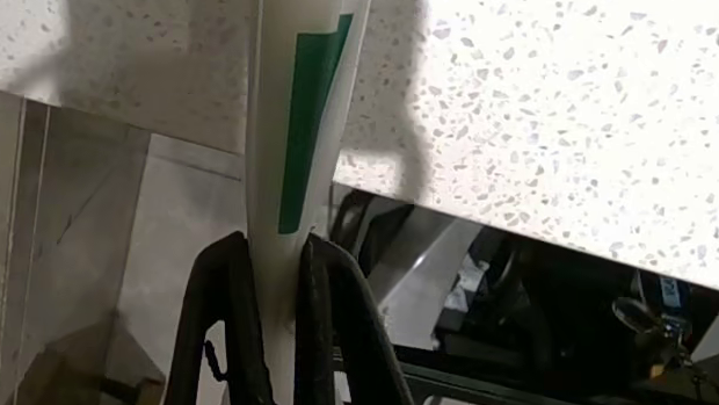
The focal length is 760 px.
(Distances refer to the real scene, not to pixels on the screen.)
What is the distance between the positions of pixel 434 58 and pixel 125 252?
104.3cm

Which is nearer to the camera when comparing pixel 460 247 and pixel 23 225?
pixel 23 225

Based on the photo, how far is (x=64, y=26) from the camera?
0.275 m

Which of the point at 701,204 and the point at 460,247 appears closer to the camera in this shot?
the point at 701,204

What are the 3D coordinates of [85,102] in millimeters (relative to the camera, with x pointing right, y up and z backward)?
(-106, 39, -287)

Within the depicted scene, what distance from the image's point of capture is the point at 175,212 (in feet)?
4.078

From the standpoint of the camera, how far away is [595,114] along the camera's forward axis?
29.2cm

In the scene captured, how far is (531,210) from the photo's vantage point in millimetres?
307

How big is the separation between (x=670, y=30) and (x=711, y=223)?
0.247 feet

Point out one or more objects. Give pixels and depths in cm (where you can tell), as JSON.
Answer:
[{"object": "long packet", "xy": [307, 43]}, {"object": "counter", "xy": [627, 103], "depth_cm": 29.1}]

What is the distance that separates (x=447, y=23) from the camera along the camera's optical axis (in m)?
0.278

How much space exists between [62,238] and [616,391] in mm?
588

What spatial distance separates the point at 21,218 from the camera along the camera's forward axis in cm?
61.2

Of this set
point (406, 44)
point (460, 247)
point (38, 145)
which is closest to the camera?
point (406, 44)

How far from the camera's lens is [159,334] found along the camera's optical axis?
1.324 m

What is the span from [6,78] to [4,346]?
44.7 cm

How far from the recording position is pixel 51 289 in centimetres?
78.1

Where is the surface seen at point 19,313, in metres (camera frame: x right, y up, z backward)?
(-0.323, -0.103, -0.675)
